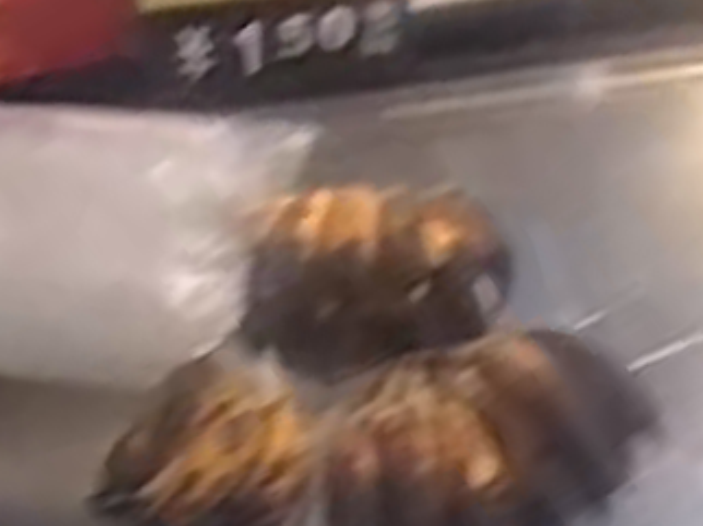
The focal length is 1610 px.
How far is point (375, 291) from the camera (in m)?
1.080
